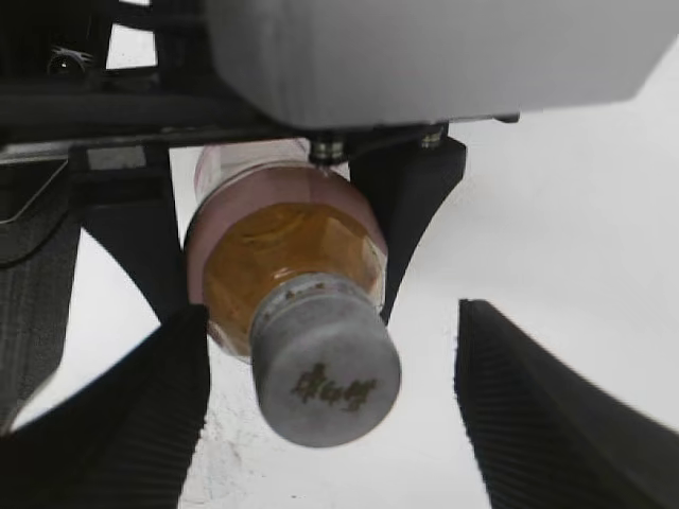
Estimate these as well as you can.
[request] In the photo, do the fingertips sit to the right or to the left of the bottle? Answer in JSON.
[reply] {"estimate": "right"}
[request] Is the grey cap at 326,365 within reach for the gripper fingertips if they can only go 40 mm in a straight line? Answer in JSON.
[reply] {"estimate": true}
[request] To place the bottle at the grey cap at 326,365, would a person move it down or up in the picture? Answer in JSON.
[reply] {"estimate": "down"}
